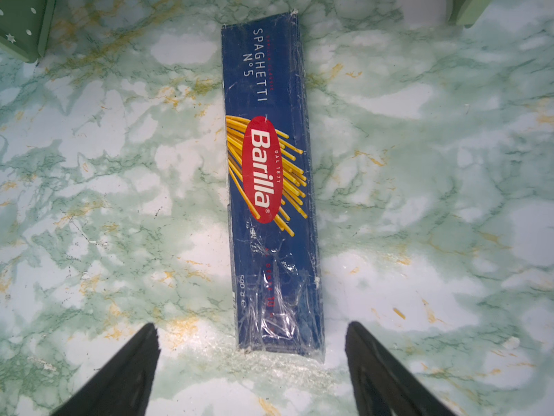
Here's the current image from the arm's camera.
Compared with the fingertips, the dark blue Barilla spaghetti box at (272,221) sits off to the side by 19 mm right.
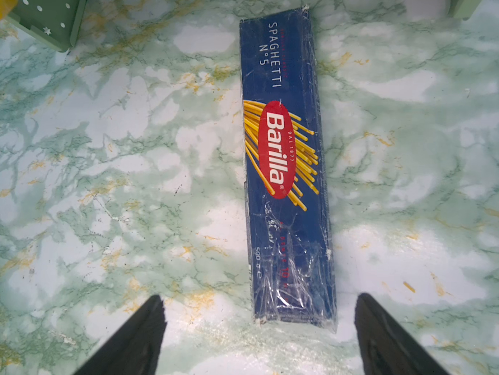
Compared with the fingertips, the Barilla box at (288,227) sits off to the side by 26 mm right.
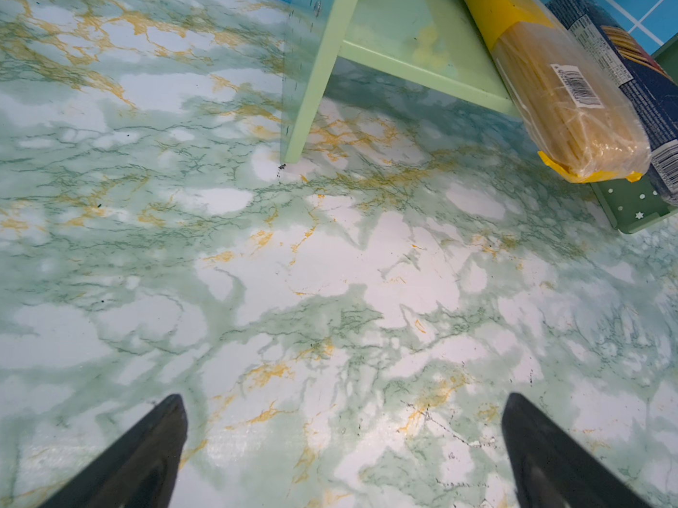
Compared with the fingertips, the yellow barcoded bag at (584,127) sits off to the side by 156 mm right.
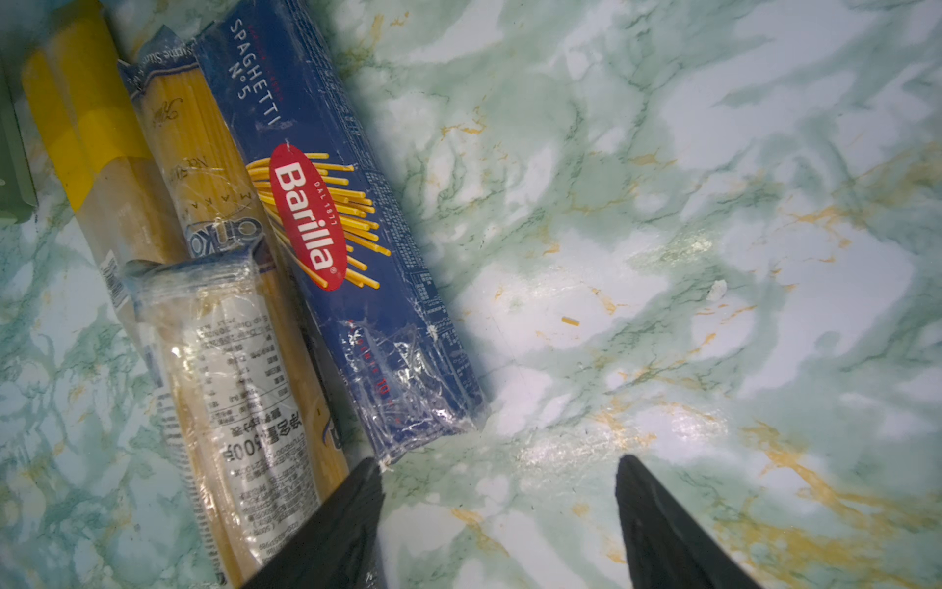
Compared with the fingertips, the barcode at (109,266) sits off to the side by 278 mm left.
